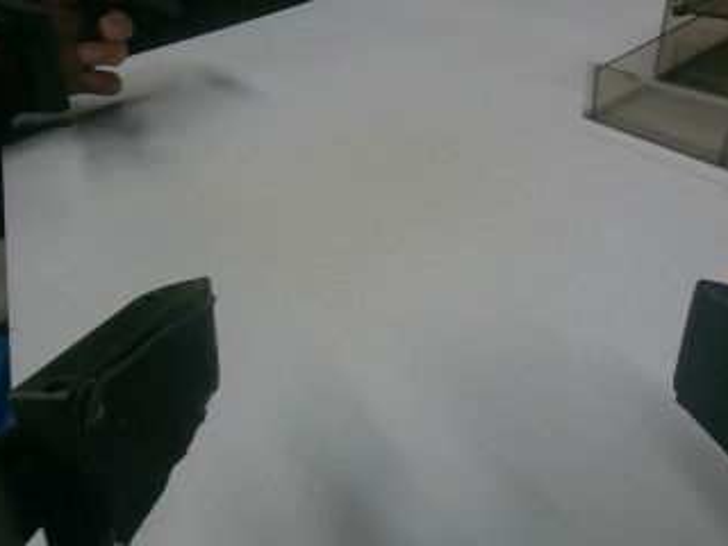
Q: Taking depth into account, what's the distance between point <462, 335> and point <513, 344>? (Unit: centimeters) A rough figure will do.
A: 2 centimeters
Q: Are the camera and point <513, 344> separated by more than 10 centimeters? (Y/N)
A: Y
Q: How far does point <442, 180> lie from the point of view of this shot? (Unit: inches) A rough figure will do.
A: 10 inches
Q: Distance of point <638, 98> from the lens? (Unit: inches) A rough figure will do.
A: 9 inches
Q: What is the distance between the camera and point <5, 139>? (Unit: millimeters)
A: 420 millimeters
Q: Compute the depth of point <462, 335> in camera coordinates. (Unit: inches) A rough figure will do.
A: 7 inches
